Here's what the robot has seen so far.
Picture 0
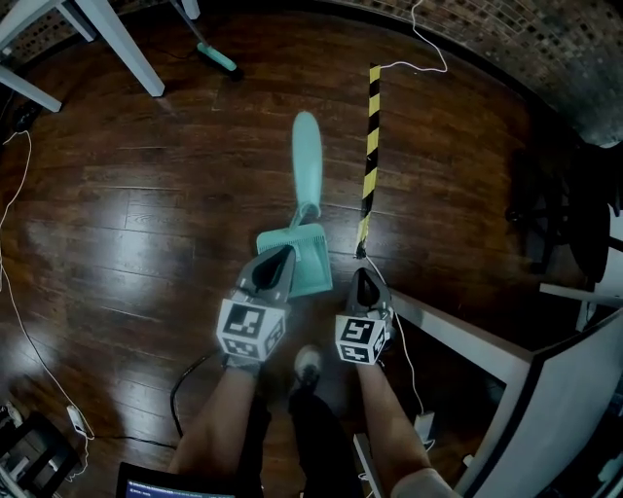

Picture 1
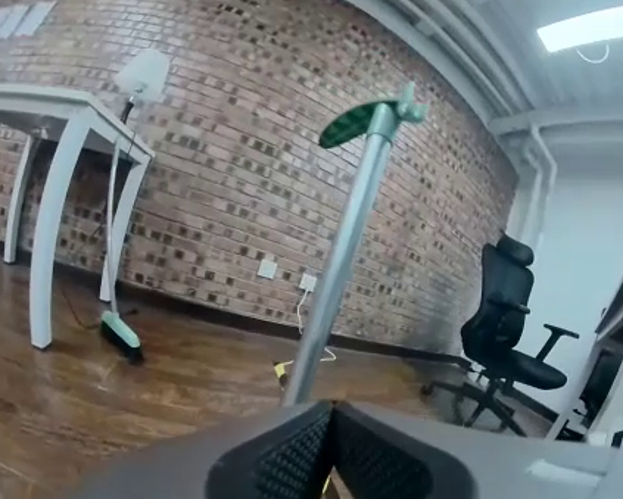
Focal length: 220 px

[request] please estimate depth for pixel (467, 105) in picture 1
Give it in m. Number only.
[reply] 1.67
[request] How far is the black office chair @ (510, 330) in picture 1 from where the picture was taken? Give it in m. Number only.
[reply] 1.02
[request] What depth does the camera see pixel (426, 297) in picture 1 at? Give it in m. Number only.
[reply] 1.68
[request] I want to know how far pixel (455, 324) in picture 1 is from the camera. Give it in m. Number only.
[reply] 1.87
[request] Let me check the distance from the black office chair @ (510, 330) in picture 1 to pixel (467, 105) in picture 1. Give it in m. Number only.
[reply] 1.99
